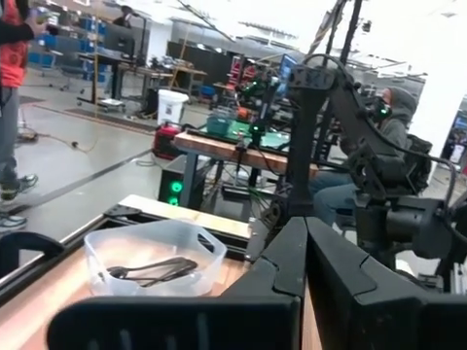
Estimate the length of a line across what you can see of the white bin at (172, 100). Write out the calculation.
Physical size ≈ 34.8 cm
Opposite edges: (159, 106), (182, 107)
Size in the image = sqrt((182 - 159)^2 + (107 - 106)^2) = 23 px
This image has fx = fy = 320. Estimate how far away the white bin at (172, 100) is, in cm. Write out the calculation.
Depth = focal length * physical size / size in the image = 320 * 34.8 / 23 = 484.2 cm
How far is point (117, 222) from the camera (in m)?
0.671
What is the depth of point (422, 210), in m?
0.406
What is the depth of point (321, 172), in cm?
174.5
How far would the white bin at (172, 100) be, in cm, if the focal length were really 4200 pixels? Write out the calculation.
Depth = focal length * physical size / size in the image = 4200 * 34.8 / 23 = 6354.8 cm
